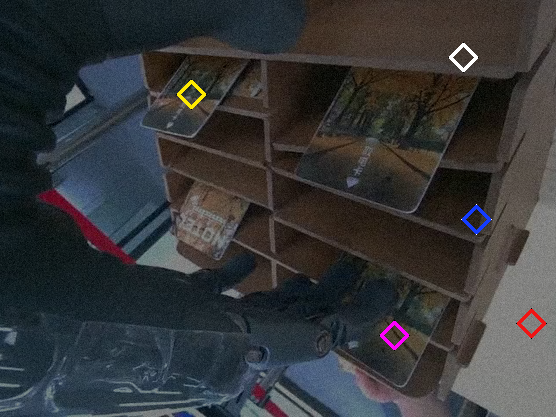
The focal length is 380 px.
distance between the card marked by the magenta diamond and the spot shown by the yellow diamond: 163mm.
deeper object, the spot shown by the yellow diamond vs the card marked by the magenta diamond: The spot shown by the yellow diamond.
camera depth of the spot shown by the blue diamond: 131mm.
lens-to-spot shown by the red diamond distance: 297mm.
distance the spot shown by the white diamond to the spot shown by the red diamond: 281mm.
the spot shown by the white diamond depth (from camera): 111mm.
